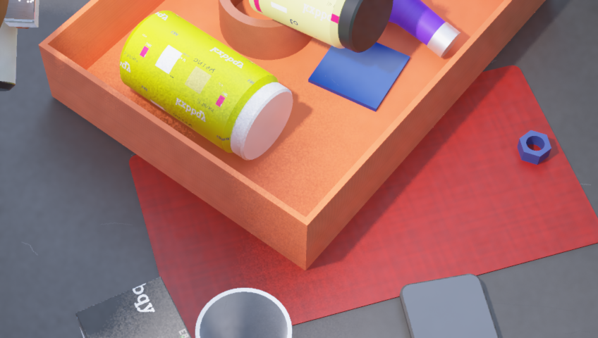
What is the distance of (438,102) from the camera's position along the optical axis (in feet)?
3.500

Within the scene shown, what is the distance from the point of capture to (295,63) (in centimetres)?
113.1

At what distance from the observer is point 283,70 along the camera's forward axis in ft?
3.693

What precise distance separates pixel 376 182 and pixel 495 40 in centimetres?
18.9

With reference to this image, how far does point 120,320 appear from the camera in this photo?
2.585ft

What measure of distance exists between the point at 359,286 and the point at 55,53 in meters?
0.335

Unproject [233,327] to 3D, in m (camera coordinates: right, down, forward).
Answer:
(-0.050, 0.121, 0.908)

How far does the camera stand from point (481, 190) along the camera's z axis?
1.057 m

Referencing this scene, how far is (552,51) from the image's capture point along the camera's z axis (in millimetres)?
1149

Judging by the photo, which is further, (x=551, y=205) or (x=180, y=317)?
(x=551, y=205)

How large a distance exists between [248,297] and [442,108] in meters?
0.308

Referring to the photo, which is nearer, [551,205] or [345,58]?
[551,205]

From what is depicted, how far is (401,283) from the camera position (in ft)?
3.292

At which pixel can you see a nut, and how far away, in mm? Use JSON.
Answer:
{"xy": [537, 141], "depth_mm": 1079}

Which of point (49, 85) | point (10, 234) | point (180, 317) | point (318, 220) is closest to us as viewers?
point (180, 317)

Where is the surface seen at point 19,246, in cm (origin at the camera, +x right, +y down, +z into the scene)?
(-24.1, 6.7, 102.1)

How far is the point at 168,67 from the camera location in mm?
1034

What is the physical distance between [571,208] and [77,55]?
470mm
